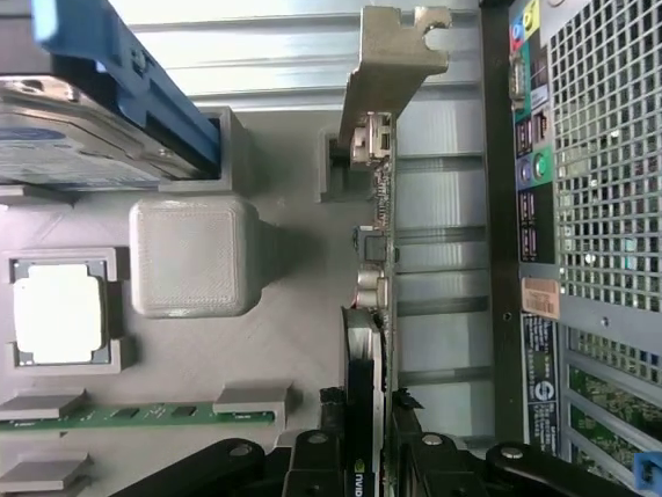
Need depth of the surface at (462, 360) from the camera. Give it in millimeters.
256 millimeters
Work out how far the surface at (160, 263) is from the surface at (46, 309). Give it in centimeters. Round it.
16 centimeters
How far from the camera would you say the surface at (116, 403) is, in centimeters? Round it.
25 centimeters
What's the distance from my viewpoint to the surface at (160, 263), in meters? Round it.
0.11 meters
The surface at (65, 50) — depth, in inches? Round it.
4 inches
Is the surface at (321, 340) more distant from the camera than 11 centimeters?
yes
